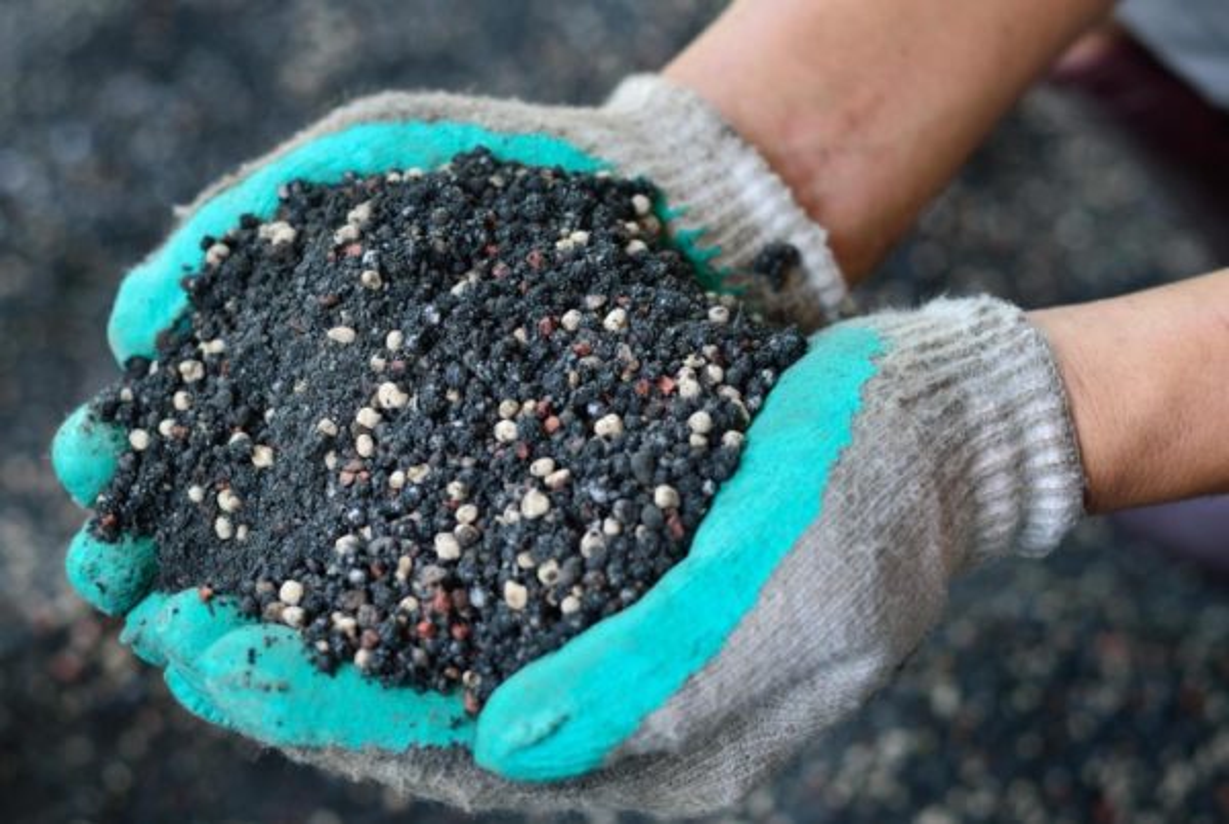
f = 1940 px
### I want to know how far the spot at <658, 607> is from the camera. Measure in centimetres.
39.9 cm

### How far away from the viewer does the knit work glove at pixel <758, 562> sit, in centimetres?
40.5 cm

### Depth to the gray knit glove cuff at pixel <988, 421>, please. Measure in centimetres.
44.0 cm

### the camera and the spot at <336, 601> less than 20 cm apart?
nope

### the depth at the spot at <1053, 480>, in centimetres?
44.6 cm

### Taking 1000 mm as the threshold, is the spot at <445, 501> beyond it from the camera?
nope

